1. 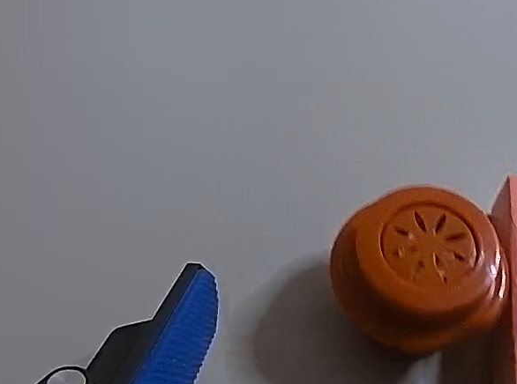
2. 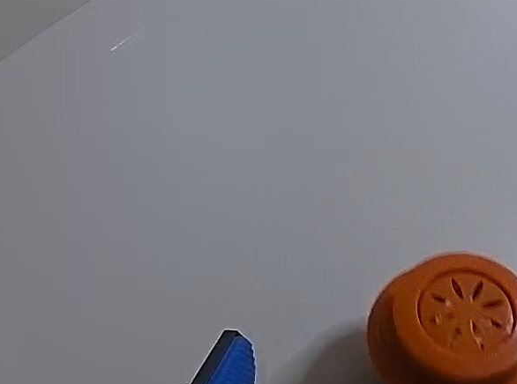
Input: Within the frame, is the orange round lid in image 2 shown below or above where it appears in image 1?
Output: below
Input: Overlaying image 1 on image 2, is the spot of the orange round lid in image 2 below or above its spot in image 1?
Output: below
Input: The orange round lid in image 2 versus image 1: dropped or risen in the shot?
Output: dropped
